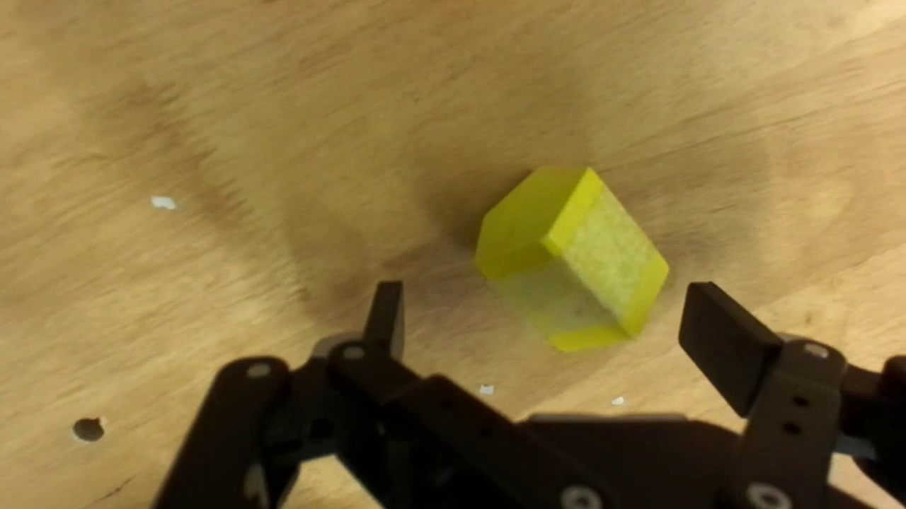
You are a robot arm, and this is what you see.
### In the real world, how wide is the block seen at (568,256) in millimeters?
55

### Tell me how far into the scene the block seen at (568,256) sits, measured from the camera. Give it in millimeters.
129

